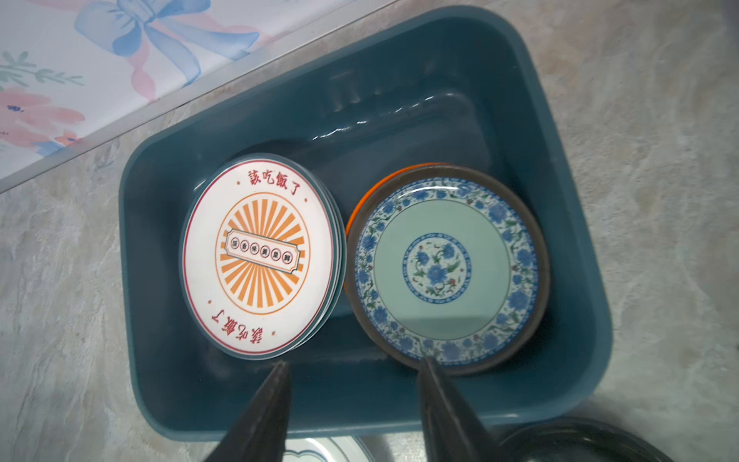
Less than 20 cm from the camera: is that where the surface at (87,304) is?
No.
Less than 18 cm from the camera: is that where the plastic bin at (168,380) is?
No.
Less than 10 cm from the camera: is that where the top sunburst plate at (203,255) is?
No.
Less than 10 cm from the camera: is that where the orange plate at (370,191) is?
No.
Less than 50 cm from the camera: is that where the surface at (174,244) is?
Yes.
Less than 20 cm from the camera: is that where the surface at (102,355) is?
No.
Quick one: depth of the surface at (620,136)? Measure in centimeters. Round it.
20 cm.
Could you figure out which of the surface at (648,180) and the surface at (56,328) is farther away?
The surface at (56,328).
